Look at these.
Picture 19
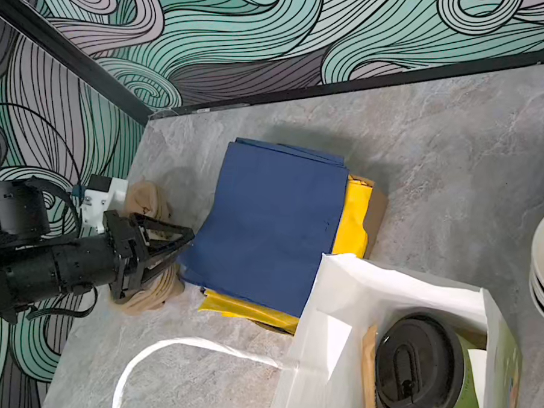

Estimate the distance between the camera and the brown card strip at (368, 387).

33.1 centimeters

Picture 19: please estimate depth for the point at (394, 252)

52.3 centimeters

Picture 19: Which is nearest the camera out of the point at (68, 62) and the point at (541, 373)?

the point at (541, 373)

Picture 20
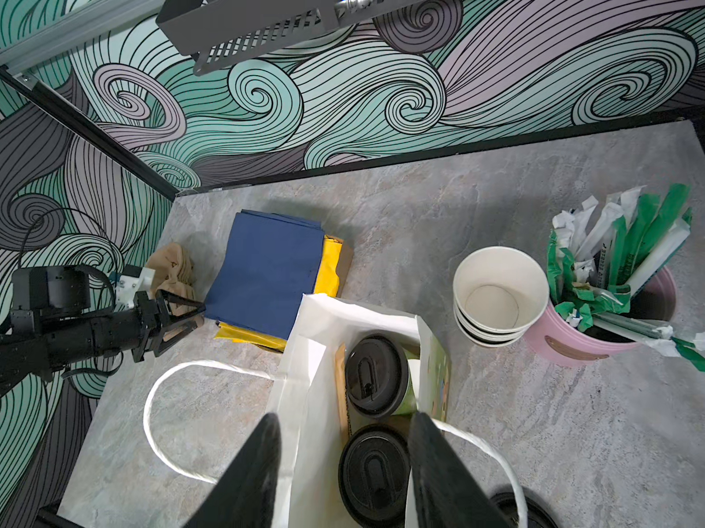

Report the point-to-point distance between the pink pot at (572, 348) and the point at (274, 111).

62.0 centimeters

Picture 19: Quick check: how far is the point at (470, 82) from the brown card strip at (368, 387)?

44.6 centimeters

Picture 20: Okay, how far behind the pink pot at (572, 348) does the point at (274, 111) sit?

28.0 centimeters

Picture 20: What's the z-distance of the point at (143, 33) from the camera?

49.1 centimeters

